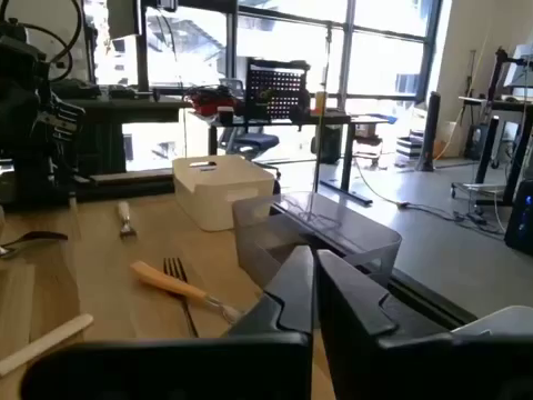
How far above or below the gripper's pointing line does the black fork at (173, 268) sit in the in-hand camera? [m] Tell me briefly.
Around 0.189m down, I think.
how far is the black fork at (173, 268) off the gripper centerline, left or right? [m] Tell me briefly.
0.158m left.
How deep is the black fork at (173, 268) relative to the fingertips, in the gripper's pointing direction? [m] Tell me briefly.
Approximately 0.307m.
